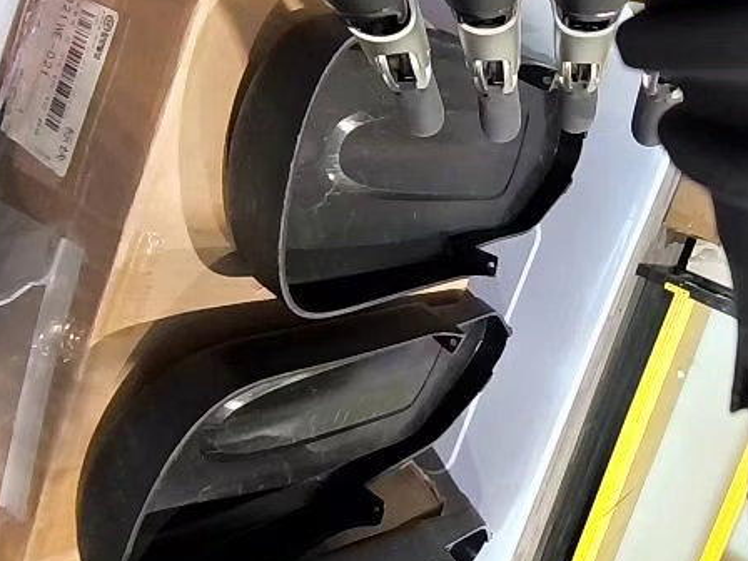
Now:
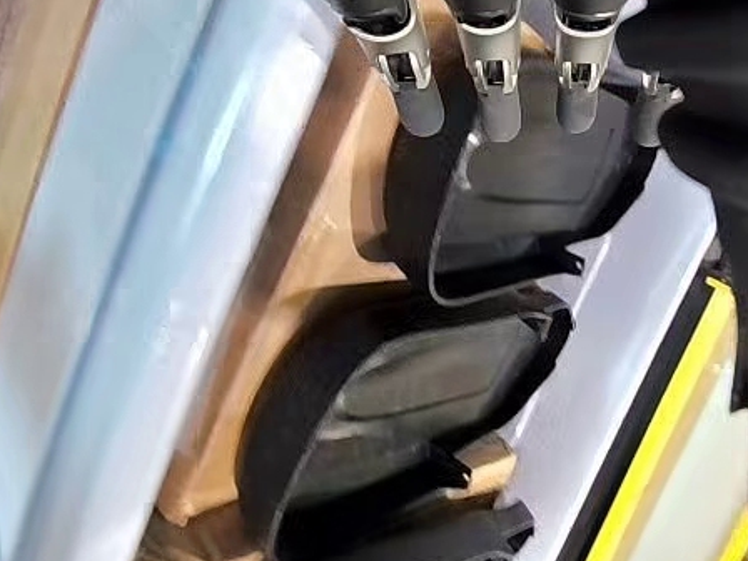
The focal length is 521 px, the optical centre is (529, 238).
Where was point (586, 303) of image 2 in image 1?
[519, 306]
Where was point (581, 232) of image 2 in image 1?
[501, 230]
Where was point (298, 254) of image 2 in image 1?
[117, 280]
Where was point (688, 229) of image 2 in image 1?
[618, 220]
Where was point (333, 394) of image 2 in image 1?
[170, 445]
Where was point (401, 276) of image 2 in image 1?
[267, 294]
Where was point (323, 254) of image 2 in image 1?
[152, 277]
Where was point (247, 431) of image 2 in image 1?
[82, 490]
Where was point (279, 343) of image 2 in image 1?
[109, 388]
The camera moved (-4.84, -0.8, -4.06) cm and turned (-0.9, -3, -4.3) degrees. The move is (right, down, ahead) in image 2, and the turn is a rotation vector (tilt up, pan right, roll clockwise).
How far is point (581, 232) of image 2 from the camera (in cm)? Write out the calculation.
Match in image 1: (501, 230)
Lens distortion: small
Without the rotation = (501, 230) rotated by (0.9, 3, 4.3) degrees = (529, 221)
Shift in x = 529 - 581 = -52 px
Pixels from centre = 529 - 529 = 0 px
Depth = (focal length · move right - pixels from centre · move ahead) / shift = (521 · (-4.84) - 0 · (-4.06)) / (-52) = (-2521.64 - 0) / (-52) = -2521.64 / (-52) = 48.5 cm
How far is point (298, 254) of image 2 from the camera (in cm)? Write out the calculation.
Match in image 1: (117, 280)
Lens distortion: small
Without the rotation = (117, 280) rotated by (0.9, 3, 4.3) degrees = (158, 242)
Shift in x = 158 - 298 = -140 px
Pixels from centre = 158 - 529 = -371 px
Depth = (focal length · move right - pixels from centre · move ahead) / shift = (521 · (-4.84) - (-371) · (-4.06)) / (-140) = (-2521.64 - 1506.26) / (-140) = -4027.9 / (-140) = 28.8 cm
